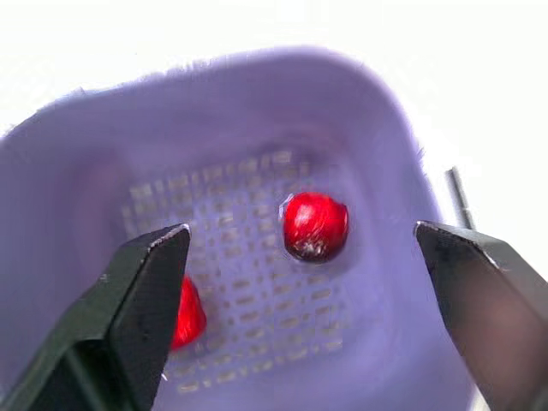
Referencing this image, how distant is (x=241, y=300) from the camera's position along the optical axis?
0.599ft

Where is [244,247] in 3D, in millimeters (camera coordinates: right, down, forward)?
(-17, 23, 185)

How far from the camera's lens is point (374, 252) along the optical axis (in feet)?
0.592

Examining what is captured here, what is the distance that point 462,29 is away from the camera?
19.8 cm

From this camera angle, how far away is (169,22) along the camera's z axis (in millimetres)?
186

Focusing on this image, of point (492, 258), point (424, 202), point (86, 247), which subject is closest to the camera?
point (492, 258)

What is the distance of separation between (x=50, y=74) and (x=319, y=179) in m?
0.160

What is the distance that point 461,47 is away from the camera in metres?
0.196

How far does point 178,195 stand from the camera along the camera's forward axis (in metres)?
0.186

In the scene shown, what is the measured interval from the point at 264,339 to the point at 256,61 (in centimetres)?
14.3

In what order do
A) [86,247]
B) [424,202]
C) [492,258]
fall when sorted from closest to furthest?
[492,258] < [424,202] < [86,247]

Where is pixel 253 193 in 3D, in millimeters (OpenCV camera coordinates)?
(-12, -6, 187)

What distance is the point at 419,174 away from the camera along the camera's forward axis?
0.137m

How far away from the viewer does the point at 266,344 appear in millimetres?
182

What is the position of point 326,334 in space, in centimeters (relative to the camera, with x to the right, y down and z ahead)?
(2.8, 7.1, 18.3)

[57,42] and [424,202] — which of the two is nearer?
[424,202]

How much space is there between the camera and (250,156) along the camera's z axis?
18.6 cm

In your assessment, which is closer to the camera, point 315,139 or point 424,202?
point 424,202

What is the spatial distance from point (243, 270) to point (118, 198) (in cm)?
7.9

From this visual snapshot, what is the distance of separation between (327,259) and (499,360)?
11.0 cm

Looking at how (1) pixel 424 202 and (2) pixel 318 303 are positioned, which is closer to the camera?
(1) pixel 424 202

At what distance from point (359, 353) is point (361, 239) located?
6.0cm

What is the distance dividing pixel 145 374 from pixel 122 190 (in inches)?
5.41
